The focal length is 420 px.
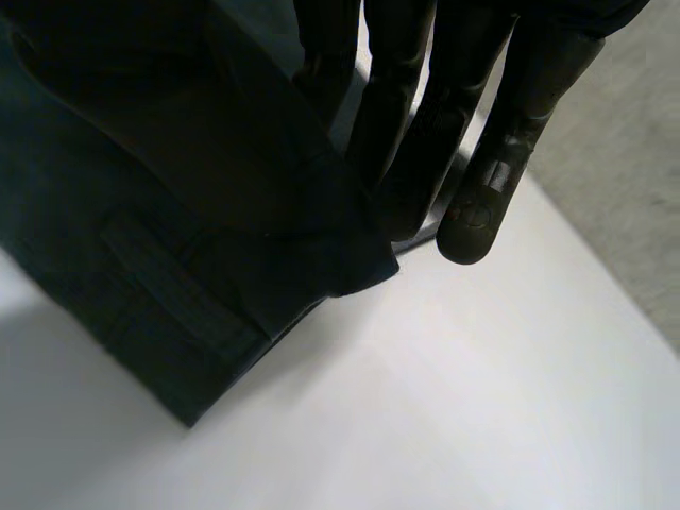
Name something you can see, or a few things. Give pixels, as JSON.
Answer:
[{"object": "cloth", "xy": [160, 267]}]

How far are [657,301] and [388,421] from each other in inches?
23.93

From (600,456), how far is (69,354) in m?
0.374

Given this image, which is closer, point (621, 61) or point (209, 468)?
point (209, 468)

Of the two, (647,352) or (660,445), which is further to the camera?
(647,352)

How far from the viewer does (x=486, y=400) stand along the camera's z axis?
0.887 feet

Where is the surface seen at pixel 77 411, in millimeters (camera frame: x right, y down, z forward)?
(-84, 52, 135)

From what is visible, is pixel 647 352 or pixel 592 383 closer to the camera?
pixel 592 383

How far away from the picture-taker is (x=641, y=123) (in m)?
0.562

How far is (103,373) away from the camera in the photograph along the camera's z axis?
0.146m

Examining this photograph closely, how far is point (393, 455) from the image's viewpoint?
7.93 inches

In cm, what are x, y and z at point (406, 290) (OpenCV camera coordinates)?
(4.7, 2.6, 27.9)

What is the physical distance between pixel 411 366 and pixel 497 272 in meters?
0.181

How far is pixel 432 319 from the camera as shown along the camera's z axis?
0.921 feet

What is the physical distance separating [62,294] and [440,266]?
24.9cm

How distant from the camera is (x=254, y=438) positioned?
0.539 ft

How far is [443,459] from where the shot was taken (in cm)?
22.0

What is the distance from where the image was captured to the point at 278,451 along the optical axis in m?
0.167
